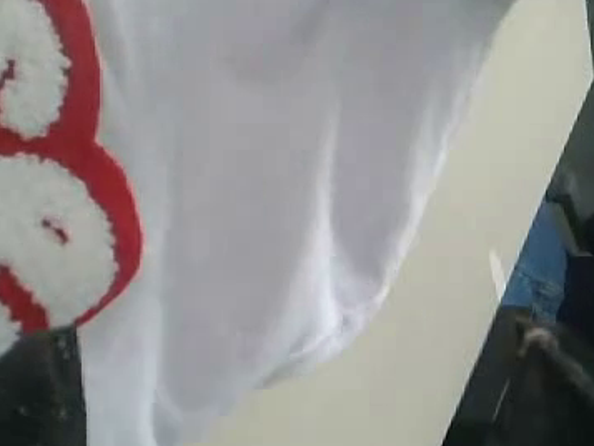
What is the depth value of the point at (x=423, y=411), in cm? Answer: 48.0 centimetres.
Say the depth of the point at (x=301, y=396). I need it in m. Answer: 0.359 metres.
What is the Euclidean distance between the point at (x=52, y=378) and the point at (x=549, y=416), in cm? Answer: 6.3 centimetres.
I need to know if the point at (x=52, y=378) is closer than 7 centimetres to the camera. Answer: No.
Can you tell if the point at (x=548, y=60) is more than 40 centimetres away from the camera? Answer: Yes.
